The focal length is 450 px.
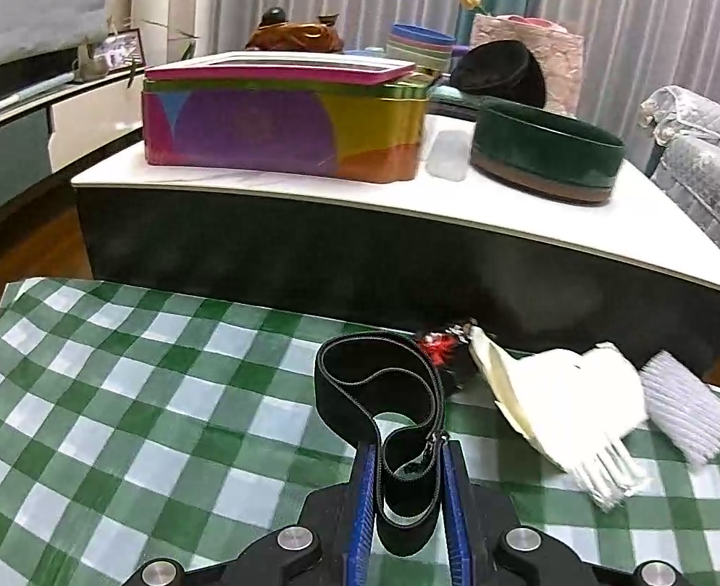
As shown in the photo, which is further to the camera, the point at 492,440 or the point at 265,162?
the point at 265,162

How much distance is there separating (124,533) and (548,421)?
24.8 cm

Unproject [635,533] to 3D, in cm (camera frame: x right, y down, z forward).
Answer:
(15.9, 13.7, 19.5)

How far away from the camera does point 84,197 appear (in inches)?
13.21

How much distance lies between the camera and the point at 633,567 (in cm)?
17.6

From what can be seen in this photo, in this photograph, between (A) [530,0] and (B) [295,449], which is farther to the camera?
(A) [530,0]

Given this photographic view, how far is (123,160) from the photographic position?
0.37m

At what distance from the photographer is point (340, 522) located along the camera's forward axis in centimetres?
7.7

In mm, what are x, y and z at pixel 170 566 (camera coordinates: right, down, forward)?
(-34, 45, 61)

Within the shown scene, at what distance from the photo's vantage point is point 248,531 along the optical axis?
199 mm

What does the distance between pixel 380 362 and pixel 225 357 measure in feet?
0.65

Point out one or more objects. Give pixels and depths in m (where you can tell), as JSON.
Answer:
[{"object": "black-and-red wrapper", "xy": [448, 345], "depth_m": 0.291}, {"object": "black strap", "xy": [379, 392], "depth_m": 0.128}, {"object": "green checked cloth", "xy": [85, 450], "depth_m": 0.227}, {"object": "colourful box", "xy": [281, 124], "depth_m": 0.310}, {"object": "green tin", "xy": [545, 149], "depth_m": 0.320}, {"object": "foam net", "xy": [687, 407]}]

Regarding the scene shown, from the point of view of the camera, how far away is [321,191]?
0.30 meters

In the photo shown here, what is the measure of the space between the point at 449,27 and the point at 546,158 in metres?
1.77

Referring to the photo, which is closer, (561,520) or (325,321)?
(561,520)

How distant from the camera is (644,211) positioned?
36.3 centimetres

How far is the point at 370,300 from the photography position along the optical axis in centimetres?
33.0

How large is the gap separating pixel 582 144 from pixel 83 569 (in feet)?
1.43
